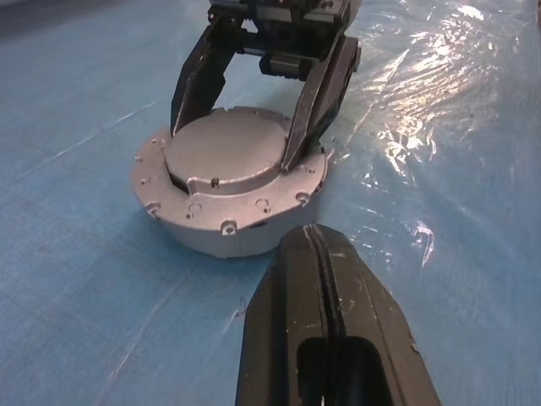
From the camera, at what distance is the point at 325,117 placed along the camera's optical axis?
0.163 metres

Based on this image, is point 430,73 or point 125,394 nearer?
point 125,394

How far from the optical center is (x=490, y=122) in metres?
0.269

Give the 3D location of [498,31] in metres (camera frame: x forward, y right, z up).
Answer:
(0.405, 0.276, 0.210)

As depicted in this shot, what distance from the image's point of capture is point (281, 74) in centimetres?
20.2

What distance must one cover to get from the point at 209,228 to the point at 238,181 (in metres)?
0.025

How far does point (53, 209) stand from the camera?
0.735ft

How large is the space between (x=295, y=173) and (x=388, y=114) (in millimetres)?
168

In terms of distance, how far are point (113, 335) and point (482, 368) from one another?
6.48 inches

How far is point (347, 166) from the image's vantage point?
24.0 centimetres

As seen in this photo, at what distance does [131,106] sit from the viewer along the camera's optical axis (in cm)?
32.1

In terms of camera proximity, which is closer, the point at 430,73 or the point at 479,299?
the point at 479,299

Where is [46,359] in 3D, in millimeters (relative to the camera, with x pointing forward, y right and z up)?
(151, -103, -72)

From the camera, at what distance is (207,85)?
0.630ft

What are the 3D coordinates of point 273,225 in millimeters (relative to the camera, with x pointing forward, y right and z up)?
(147, 1, -10)

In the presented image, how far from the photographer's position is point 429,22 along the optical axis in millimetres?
440

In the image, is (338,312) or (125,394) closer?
(338,312)

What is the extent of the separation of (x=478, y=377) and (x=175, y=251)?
6.18 inches

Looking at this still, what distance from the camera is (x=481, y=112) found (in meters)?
0.280

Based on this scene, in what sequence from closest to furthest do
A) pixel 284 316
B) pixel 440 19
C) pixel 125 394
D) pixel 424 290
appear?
pixel 284 316 < pixel 125 394 < pixel 424 290 < pixel 440 19

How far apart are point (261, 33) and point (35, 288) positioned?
19.0 centimetres

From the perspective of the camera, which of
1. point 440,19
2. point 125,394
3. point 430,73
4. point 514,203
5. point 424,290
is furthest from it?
point 440,19

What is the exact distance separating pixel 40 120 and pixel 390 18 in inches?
17.65
